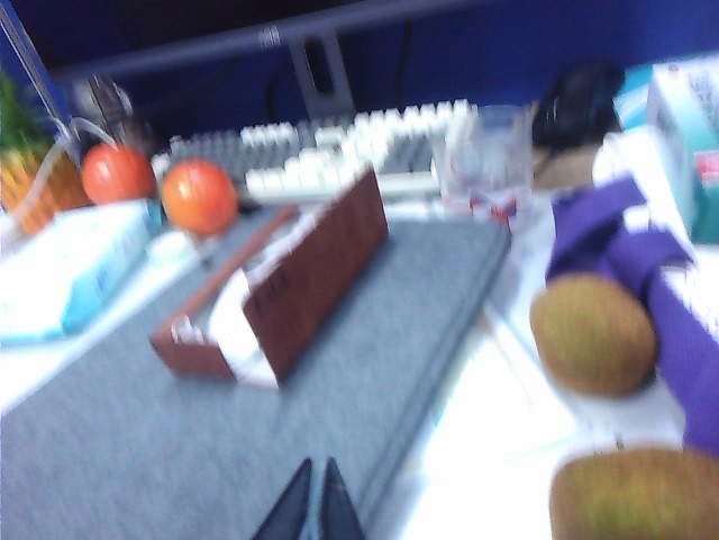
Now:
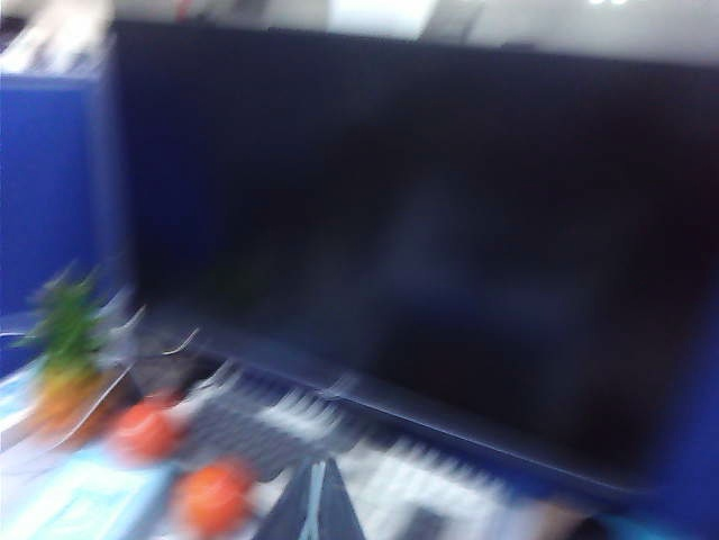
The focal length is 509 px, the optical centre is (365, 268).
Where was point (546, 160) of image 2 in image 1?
out of view
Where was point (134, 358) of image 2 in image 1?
[80, 133]
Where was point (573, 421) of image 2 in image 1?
out of view
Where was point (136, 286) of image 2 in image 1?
[41, 38]
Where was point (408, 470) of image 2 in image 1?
[381, 127]
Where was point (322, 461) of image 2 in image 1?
[295, 150]
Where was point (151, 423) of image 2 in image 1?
[108, 160]
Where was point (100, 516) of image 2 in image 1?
[86, 241]
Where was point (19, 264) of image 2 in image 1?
out of view
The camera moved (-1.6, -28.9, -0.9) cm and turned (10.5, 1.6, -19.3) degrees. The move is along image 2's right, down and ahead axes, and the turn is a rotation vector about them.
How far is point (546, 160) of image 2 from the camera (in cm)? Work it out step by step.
Match in image 1: out of view, so can't triangulate
Depth ≈ 39.7 cm
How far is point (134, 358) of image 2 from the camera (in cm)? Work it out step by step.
Match in image 1: (80, 133)
Lens distortion: small
Corrected for the turn = (80, 133) rotated by (-10.5, -1.6, 19.3) degrees = (119, 141)
Parallax in y = 141 - 358 = -217 px
Pixels from centre = 141 - 268 = -127 px
Depth = (focal length × move down - pixels from centre × move ahead) / parallax = (509 × (-28.9) - (-127) × (-0.9)) / (-217) = (-14710.1 - 114.3) / (-217) = -14824.4 / (-217) = 68.3 cm
